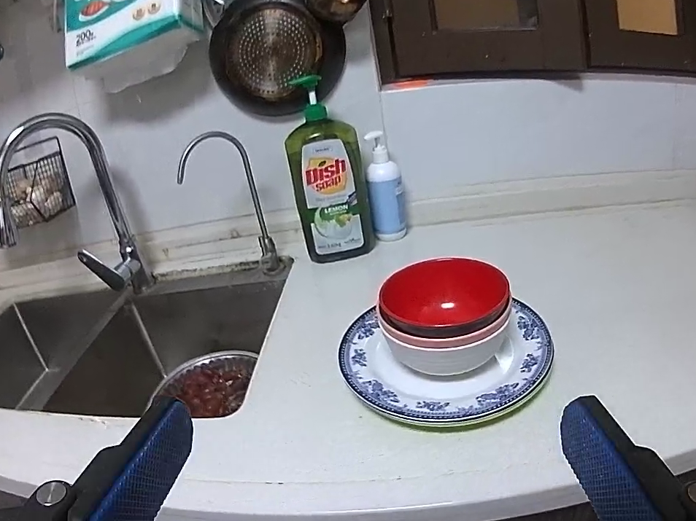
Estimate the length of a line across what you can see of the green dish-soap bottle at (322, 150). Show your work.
Real size ≈ 27.9 cm
Edges: (308, 75), (344, 258)
Size in pixels = √((344 - 308)² + (258 - 75)²) = 187 px
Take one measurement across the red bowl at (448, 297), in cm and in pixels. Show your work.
Real size ≈ 11.7 cm
Edges: (378, 297), (509, 297)
Size in pixels = 509 - 378 = 131 px
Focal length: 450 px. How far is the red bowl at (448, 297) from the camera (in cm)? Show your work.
Distance from the camera = focal length × real size / size in pixels = 450 × 11.7 / 131 = 40.2 cm
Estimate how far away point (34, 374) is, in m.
0.813
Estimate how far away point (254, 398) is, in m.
0.430
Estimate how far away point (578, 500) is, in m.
0.299
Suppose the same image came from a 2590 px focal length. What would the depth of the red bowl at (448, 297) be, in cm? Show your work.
Distance from the camera = focal length × real size / size in pixels = 2590 × 11.7 / 131 = 231.3 cm
